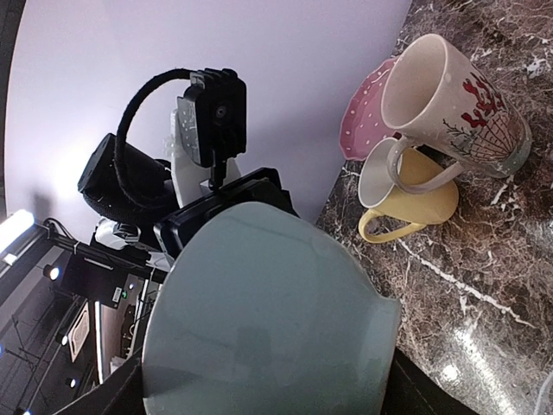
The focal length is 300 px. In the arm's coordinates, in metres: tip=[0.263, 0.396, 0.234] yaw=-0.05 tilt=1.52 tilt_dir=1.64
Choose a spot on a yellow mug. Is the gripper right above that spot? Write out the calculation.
Yellow mug: at (430, 207)
Going straight down, the gripper lands at: (537, 366)
Offset right in the picture ≈ 0.009 m (measured parallel to the ground, though from here the point appears left of the landing spot)
Offset up in the picture ≈ 0.185 m
Picture right, in the arm's axes = (cos(yaw), sin(yaw)) = (cos(-0.05), sin(-0.05)) = (0.999, -0.050)
Picture up, in the arm's axes = (-sin(yaw), cos(yaw)) = (0.050, 0.999)
Move = offset right × picture right + offset up × picture up = 0.009 × (0.999, -0.050) + 0.185 × (0.050, 0.999) = (0.018, 0.184) m
Target = tip + move = (0.263, 0.396) + (0.018, 0.184) = (0.281, 0.580) m
Length of the move = √(0.018² + 0.184²) = 0.185 m
Lined up (within 0.02 m)? 0.185 ≥ 0.02, so no
